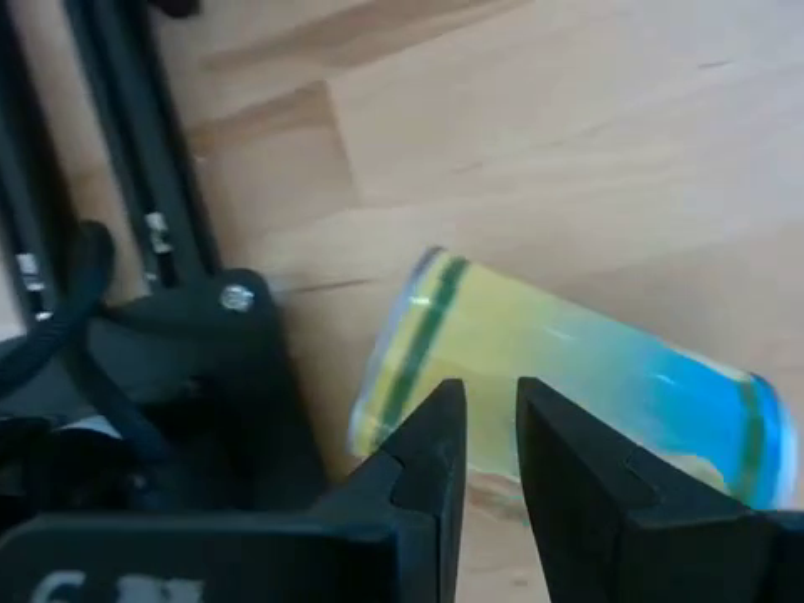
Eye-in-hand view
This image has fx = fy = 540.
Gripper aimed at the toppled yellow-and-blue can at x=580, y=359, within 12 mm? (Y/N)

N.

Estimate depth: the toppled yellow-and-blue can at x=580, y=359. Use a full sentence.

The camera is separated from the toppled yellow-and-blue can at x=580, y=359 by 136 mm.

